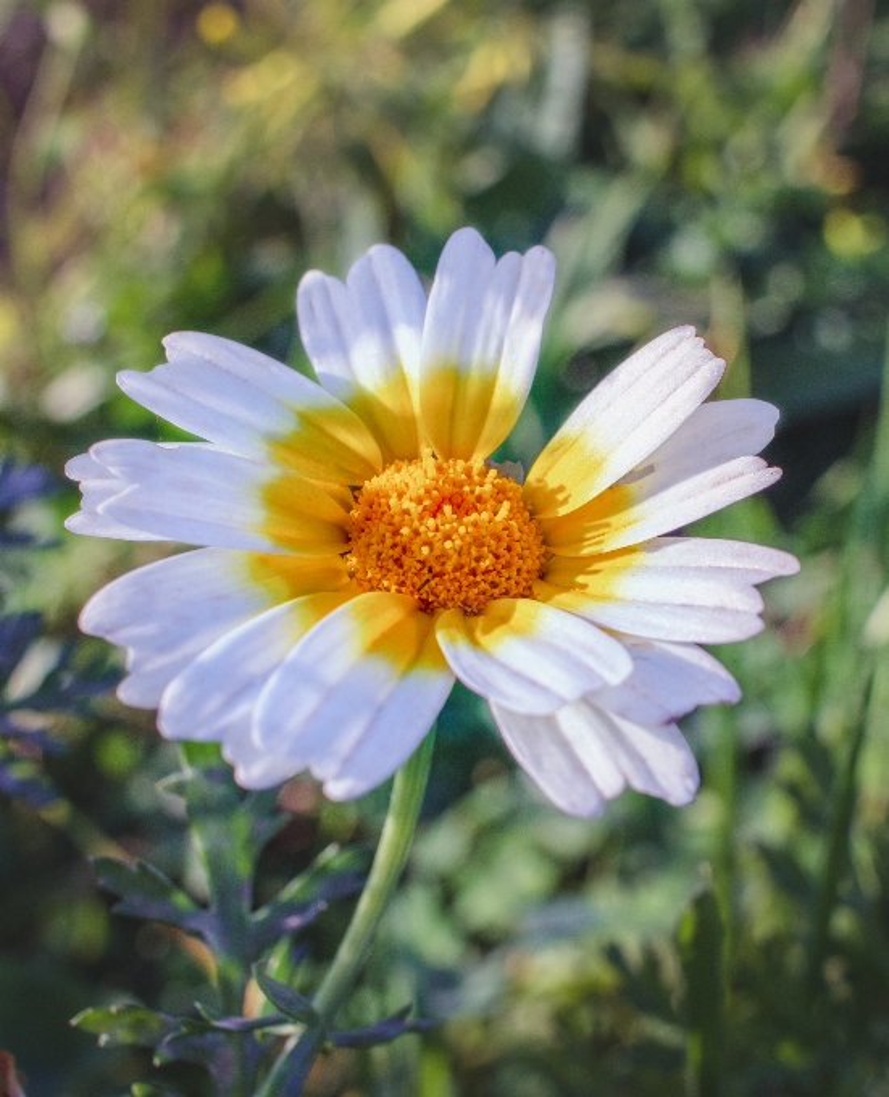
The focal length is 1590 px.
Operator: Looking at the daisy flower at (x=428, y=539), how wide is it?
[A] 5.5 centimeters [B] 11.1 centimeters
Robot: [A]
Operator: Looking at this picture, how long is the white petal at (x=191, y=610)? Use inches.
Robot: 0.7 inches
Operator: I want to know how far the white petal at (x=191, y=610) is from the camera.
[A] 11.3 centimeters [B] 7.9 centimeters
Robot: [A]
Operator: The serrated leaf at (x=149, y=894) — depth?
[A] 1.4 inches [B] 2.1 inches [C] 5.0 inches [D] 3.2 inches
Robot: [C]
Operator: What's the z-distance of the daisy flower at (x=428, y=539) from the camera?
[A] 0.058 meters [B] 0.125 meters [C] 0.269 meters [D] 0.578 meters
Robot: [B]
